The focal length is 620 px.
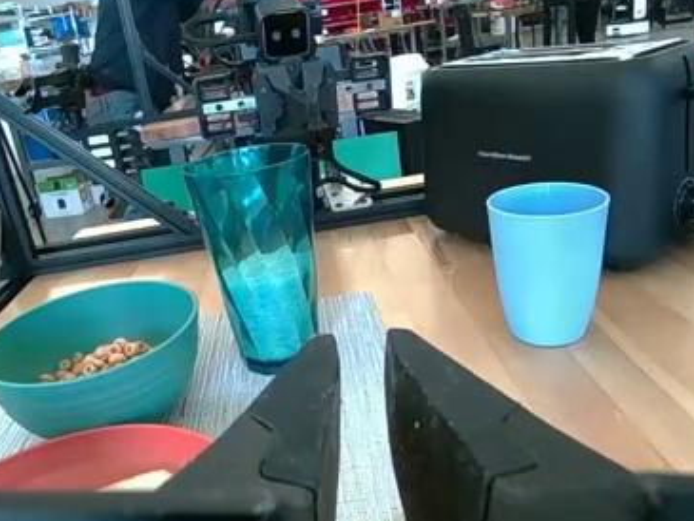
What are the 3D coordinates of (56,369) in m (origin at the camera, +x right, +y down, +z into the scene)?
(-0.225, 0.084, 0.455)

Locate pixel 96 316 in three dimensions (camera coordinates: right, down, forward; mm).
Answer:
(-203, 45, 480)

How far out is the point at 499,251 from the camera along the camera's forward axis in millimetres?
445

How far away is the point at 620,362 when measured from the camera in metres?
0.43

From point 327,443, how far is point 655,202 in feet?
1.70

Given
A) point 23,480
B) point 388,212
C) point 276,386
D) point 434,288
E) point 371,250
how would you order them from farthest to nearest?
point 388,212
point 371,250
point 434,288
point 23,480
point 276,386

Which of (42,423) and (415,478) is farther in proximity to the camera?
(42,423)

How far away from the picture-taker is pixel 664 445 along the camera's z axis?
352 mm

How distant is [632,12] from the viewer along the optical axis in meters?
4.54

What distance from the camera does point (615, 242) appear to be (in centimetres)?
53.4

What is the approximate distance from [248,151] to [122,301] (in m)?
0.16

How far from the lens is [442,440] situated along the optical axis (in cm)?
7.4

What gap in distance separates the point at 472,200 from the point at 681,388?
11.26 inches

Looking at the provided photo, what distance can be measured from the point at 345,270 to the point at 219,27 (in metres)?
0.28

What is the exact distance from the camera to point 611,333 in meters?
0.46

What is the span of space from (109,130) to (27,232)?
4.839 feet

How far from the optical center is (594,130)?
1.687 ft

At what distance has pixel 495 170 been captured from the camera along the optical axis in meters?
0.60

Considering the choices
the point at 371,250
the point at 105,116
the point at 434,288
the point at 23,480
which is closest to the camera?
the point at 23,480

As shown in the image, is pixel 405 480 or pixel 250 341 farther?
pixel 250 341

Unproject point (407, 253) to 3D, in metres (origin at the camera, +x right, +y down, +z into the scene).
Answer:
(0.062, -0.007, 0.664)

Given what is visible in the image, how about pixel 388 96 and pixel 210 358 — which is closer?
pixel 210 358

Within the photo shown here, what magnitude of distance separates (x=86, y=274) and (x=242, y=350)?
0.38 meters
